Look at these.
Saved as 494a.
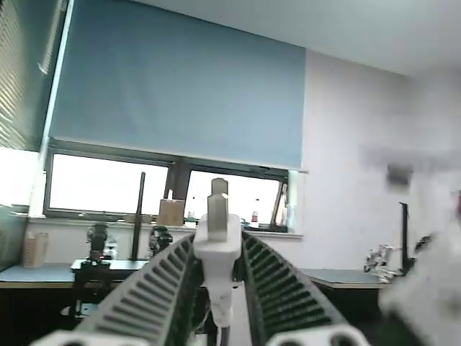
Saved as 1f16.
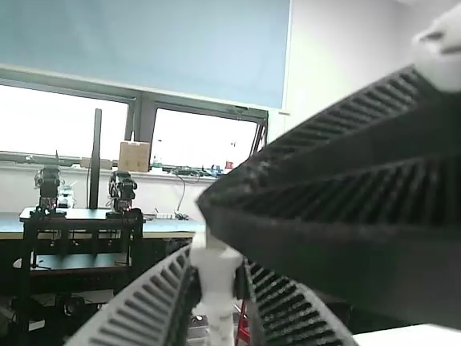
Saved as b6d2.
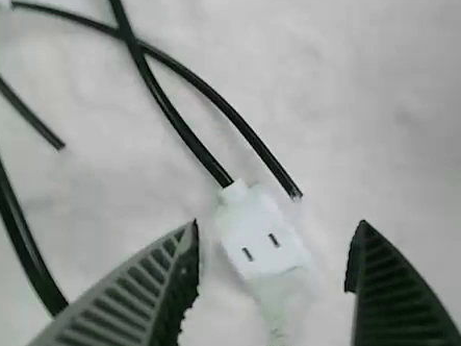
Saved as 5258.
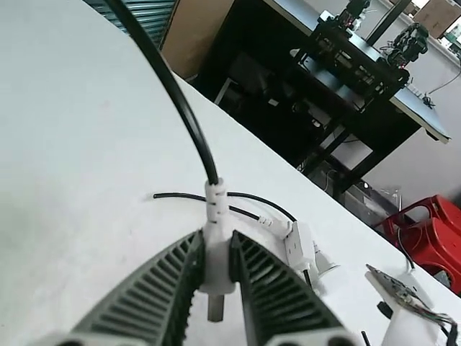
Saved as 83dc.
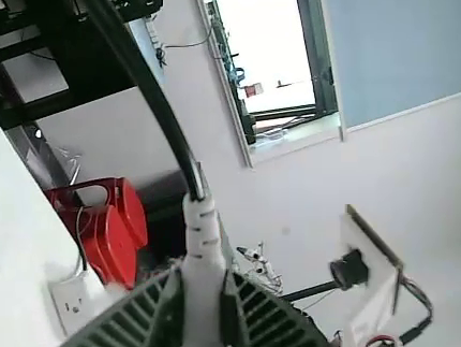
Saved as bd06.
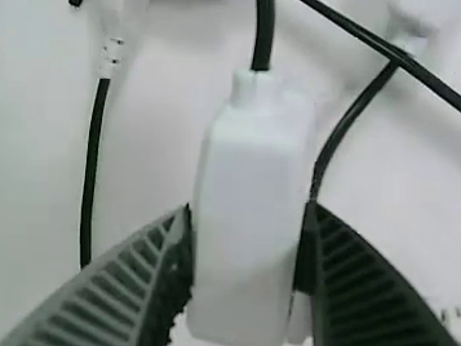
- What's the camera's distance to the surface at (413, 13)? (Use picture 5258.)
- 175 centimetres, roughly.
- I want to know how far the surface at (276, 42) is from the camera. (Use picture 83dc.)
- The depth is 214 centimetres.
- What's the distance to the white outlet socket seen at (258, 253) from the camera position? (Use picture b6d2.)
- The camera is 19 centimetres from the white outlet socket seen at (258, 253).
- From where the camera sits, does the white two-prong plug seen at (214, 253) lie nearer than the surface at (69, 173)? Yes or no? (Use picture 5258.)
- Yes
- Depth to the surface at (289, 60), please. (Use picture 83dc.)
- It's about 219 centimetres away.
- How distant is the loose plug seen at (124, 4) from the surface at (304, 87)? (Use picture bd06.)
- Around 8 centimetres.
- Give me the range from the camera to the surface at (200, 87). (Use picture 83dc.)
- Maybe 210 centimetres.
